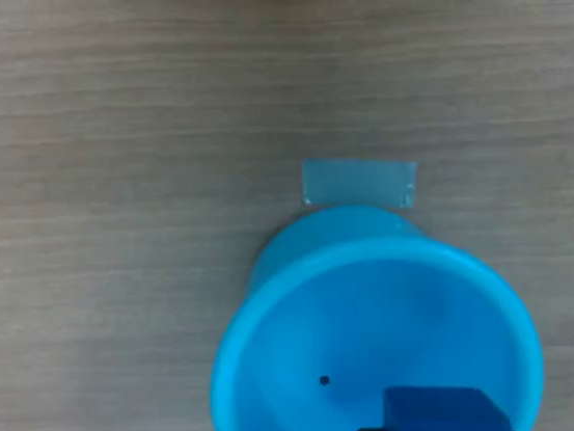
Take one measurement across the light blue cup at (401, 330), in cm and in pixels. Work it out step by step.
Real size ≈ 9.3 cm
Edge pixels: (210, 389), (515, 295)
Apparent size = √((515 − 210)² + (389 − 295)²) = 319 px
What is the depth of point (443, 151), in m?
0.244
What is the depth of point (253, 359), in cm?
24.1
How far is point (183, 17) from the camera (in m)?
0.222
